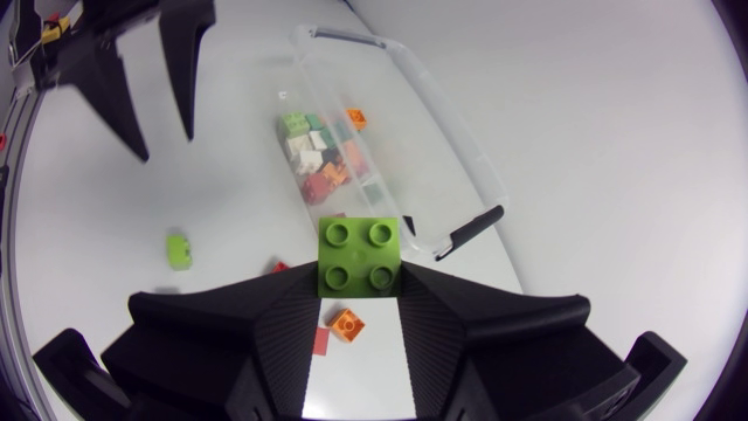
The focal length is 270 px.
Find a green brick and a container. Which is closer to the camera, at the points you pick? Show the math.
Green brick: pixel (359, 240), depth ≈ 9.8 cm
Container: pixel (406, 168), depth ≈ 39.3 cm
Depths: 9.8 < 39.3
Closer to the camera: green brick
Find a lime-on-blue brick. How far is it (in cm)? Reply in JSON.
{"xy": [295, 122], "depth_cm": 31.9}
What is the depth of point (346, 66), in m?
0.35
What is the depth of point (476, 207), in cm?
31.2
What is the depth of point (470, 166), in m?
0.31
